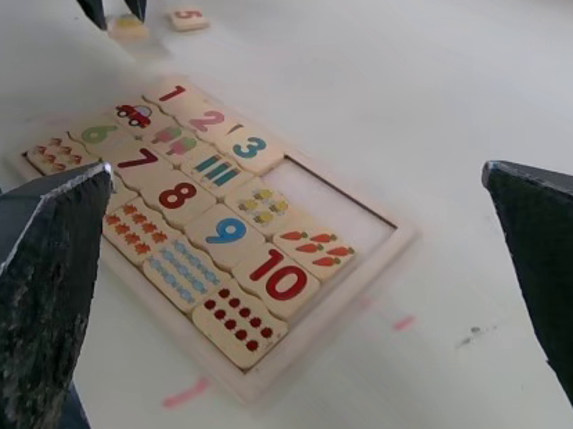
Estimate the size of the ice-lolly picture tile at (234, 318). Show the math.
Real size ~ 3.6 cm
Edges: (210, 295), (268, 352)
Size in the image = sqrt((268 - 210)**2 + (352 - 295)**2) = 81 px
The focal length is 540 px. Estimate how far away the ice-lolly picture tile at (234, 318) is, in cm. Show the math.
Depth = focal length * real size / size in the image = 540 * 3.6 / 81 = 24.0 cm
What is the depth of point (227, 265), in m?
0.256
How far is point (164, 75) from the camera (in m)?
0.383
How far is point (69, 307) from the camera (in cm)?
8.1
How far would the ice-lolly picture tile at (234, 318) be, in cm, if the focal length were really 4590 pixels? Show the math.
Depth = focal length * real size / size in the image = 4590 * 3.6 / 81 = 204.0 cm
